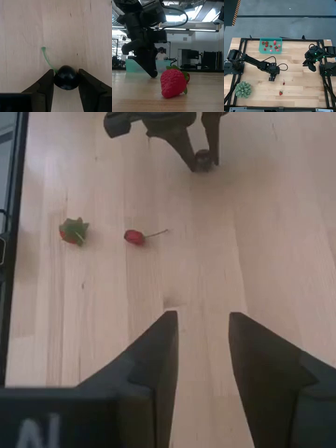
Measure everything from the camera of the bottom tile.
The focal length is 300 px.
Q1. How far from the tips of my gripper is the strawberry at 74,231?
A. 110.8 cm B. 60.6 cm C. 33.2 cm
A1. C

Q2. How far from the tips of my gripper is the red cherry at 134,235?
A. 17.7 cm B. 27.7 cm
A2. B

